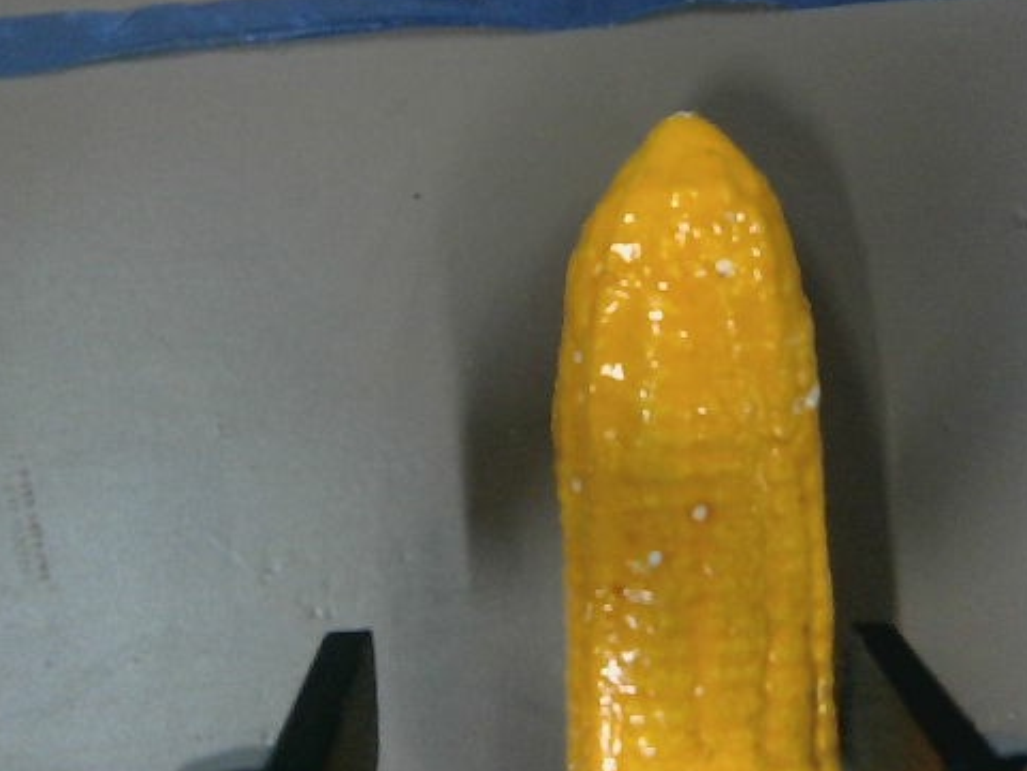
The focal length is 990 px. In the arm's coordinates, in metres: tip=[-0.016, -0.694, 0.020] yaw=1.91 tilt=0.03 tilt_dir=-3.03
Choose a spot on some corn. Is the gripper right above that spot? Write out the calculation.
Corn: pixel (686, 381)
Spot straight below the gripper: (607, 676)
Error right in the picture ≈ 0.009 m
Error up in the picture ≈ 0.051 m
Picture right, in the arm's axes = (cos(yaw), sin(yaw)) = (cos(1.91), sin(1.91)) = (-0.333, 0.943)
Picture up, in the arm's axes = (-sin(yaw), cos(yaw)) = (-0.943, -0.333)
Move = error right × picture right + error up × picture up = 0.009 × (-0.333, 0.943) + 0.051 × (-0.943, -0.333) = (-0.051, -0.008) m
Target = tip + move = (-0.016, -0.694) + (-0.051, -0.008) = (-0.067, -0.702) m
Distance to move = √((-0.051)² + (-0.008)²) = 0.052 m
Lined up (within 0.02 m)? 0.052 ≥ 0.02, so no
